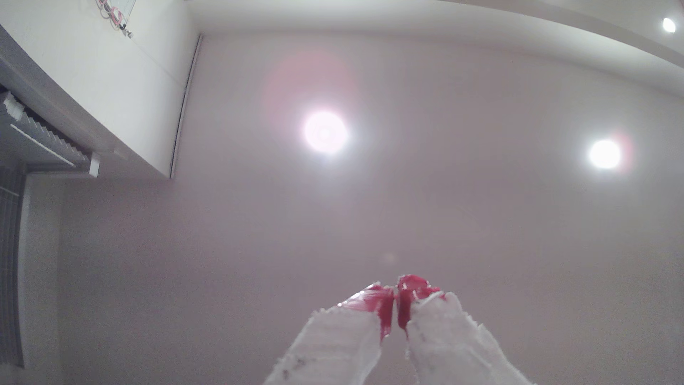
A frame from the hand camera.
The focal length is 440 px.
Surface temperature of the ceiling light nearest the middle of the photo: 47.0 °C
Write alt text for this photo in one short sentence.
A robot gripper with its two fingers together points up at a ceiling with bright round lights.

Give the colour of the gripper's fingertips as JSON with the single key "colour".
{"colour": "red"}

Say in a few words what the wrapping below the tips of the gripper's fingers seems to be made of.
White fabric or cloth-like tape

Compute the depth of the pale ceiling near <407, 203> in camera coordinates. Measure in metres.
It's about 1.82 m away.

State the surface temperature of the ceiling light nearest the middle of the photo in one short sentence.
The surface temperature of that ceiling light is 47.0 °C.

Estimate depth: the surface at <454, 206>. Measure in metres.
Roughly 1.82 m from the viewpoint.

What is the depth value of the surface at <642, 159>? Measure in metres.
1.90 m.

